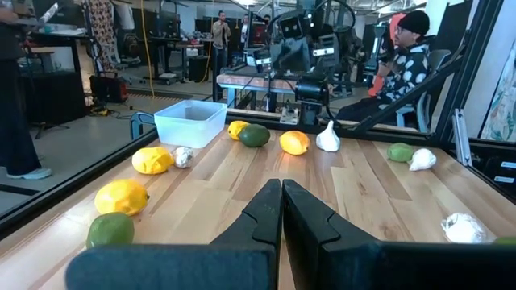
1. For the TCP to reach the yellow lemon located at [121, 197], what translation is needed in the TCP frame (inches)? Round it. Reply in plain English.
The TCP reaches the yellow lemon located at [121, 197] after a tool-frame translation of 7 in to the left, 5 in down and 8 in forward.
